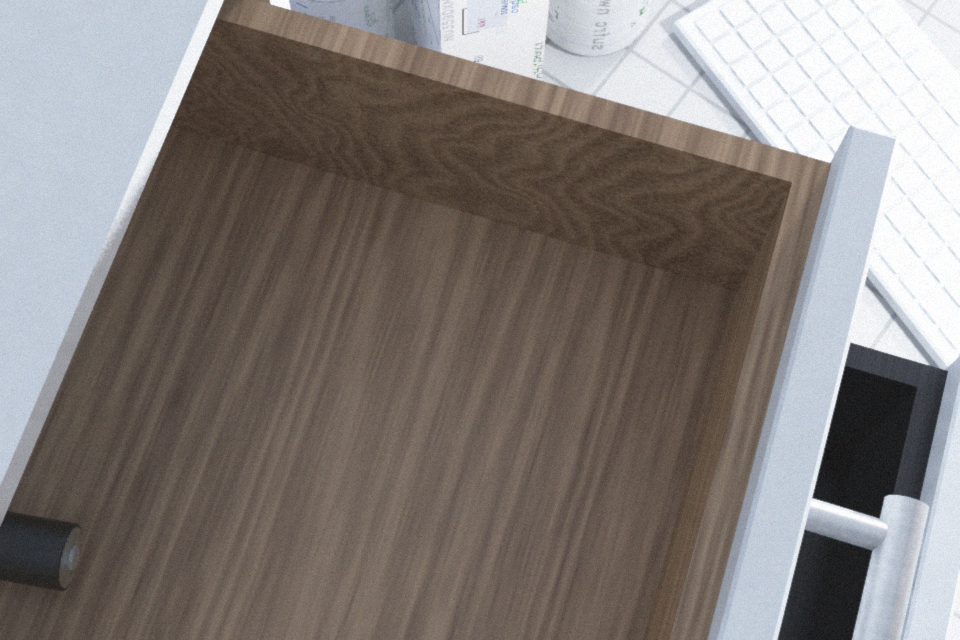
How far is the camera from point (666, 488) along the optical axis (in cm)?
42.3

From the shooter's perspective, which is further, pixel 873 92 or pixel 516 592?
pixel 873 92

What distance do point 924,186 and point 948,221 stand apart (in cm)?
2.7

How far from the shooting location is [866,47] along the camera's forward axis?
96.7cm

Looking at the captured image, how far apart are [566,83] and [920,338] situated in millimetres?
273

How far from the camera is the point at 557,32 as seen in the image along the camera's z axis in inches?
37.88

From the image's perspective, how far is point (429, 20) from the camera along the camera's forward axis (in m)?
0.867

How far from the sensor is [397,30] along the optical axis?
38.74 inches

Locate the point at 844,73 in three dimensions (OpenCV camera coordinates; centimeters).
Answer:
(23.1, -15.6, 95.8)

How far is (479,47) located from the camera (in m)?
0.847

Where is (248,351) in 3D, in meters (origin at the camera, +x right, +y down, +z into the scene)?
(-0.067, 0.009, 0.435)

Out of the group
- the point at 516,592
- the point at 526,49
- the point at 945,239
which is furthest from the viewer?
the point at 945,239

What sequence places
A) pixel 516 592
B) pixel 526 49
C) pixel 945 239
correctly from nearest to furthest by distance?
pixel 516 592
pixel 526 49
pixel 945 239

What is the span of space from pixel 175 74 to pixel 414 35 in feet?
2.139

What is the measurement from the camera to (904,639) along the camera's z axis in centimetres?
42.5

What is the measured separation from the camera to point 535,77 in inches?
35.30

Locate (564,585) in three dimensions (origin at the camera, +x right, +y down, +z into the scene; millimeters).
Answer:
(23, 73, 414)

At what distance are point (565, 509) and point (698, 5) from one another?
2.096ft

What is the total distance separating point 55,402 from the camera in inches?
16.91

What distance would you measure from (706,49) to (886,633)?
658 mm

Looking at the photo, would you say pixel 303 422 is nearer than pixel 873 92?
Yes

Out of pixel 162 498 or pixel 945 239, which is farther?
pixel 945 239

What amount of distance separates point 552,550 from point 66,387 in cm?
14.5
